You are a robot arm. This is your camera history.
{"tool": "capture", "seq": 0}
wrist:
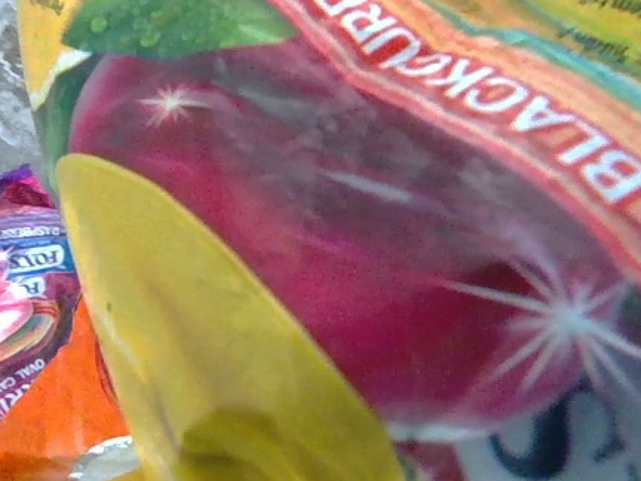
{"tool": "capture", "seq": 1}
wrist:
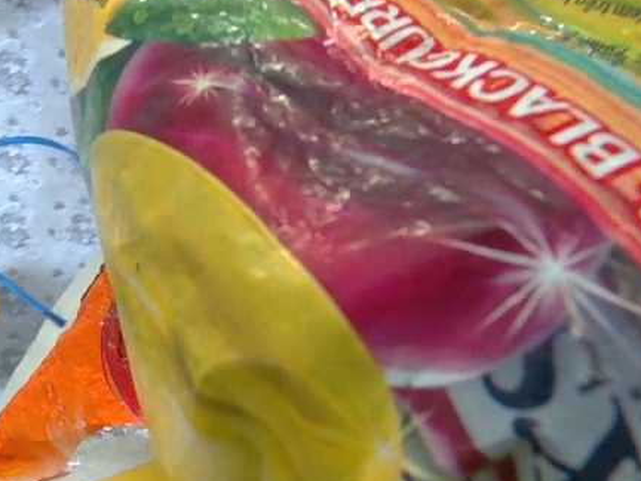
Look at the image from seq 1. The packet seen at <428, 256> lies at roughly 5.9 centimeters from the camera.
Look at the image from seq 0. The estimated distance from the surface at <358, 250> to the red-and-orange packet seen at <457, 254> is 1.0 centimeters.
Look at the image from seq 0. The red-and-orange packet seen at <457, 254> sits 6.1 centimeters from the camera.
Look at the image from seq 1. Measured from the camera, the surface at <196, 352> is 6.0 centimeters away.
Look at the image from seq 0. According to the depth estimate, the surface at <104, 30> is 7.6 centimeters from the camera.
